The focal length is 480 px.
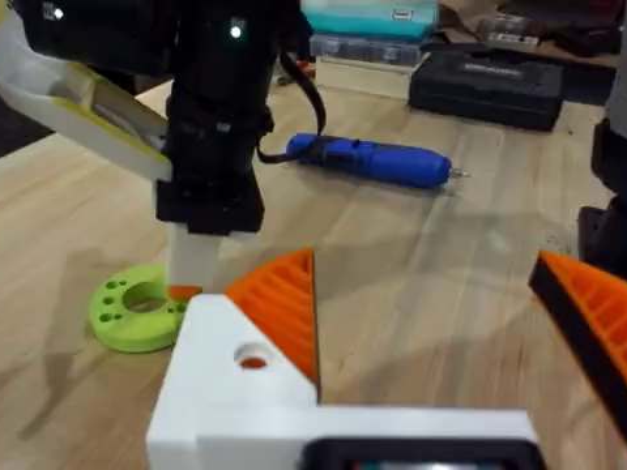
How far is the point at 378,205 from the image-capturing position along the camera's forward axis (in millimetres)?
550

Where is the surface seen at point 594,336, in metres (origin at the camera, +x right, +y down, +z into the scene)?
(0.075, 0.027, 0.127)

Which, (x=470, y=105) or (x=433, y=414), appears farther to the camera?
(x=470, y=105)

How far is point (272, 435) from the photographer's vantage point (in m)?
0.086

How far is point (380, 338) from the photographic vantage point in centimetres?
38.3

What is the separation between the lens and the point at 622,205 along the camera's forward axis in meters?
0.382

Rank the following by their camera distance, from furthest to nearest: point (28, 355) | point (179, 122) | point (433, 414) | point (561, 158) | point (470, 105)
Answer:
point (470, 105) > point (561, 158) > point (28, 355) > point (179, 122) > point (433, 414)

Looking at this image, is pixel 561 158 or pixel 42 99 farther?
pixel 561 158

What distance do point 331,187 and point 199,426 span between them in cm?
50.3

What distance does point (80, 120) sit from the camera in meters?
0.254

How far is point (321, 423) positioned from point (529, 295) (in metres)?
0.391

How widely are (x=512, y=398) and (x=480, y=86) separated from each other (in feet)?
1.801

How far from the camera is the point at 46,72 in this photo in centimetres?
26.5

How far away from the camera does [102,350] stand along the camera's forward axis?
36.6 centimetres

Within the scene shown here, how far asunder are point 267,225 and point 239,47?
275 mm

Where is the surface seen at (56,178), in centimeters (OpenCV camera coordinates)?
(-31.7, -7.0, 58.9)

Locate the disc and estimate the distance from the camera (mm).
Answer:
[141,307], 400 mm

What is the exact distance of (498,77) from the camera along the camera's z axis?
0.781 metres
